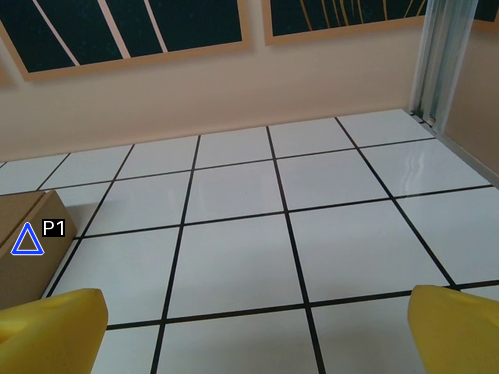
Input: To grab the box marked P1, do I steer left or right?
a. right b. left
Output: b
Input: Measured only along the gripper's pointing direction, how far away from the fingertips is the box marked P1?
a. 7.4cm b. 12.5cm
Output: b
